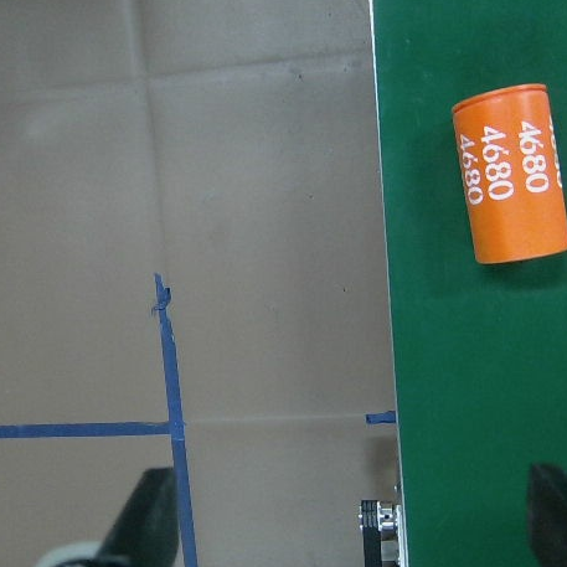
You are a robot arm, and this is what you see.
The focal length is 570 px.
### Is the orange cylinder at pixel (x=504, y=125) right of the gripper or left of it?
right

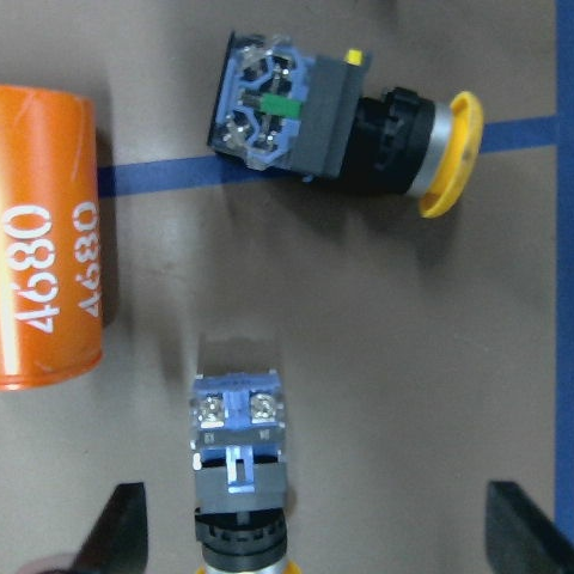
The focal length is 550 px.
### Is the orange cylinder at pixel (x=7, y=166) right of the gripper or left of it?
left

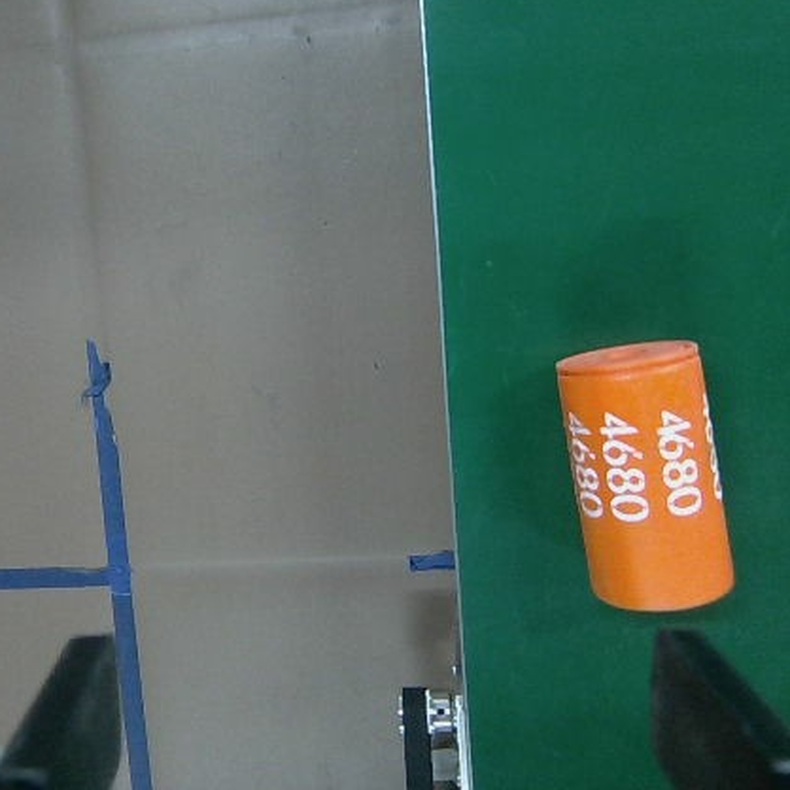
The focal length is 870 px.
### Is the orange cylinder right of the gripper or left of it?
right

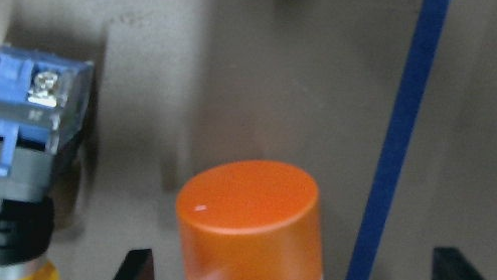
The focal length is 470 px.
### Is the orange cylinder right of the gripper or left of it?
left

